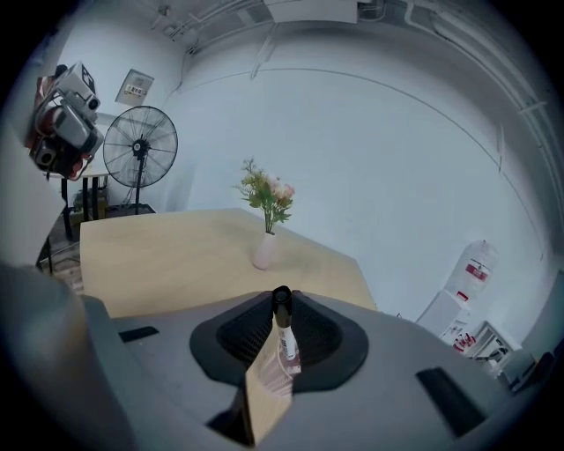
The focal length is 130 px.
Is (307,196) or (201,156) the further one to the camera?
(201,156)

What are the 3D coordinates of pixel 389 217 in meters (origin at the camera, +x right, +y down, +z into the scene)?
(0.711, -0.049, 0.749)

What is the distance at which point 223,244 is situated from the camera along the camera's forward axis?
0.483 meters

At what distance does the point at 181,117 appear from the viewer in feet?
4.347

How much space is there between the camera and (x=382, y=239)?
0.780 metres

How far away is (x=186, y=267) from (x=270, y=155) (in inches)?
37.54

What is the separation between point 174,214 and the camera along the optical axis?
0.547 metres

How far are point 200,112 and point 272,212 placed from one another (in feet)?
6.052

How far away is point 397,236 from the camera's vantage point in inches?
29.17

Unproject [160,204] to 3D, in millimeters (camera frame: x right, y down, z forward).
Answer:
(-1899, -308, 1641)

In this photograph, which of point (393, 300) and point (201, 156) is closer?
point (393, 300)

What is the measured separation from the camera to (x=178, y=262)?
0.997 ft

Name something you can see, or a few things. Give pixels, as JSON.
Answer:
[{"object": "black cap", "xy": [282, 299]}]

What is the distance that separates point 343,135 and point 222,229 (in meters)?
0.974

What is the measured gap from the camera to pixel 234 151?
42.35 inches

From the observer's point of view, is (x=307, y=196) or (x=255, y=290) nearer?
(x=255, y=290)

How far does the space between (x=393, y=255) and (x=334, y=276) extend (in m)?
0.587

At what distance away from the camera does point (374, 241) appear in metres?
0.801
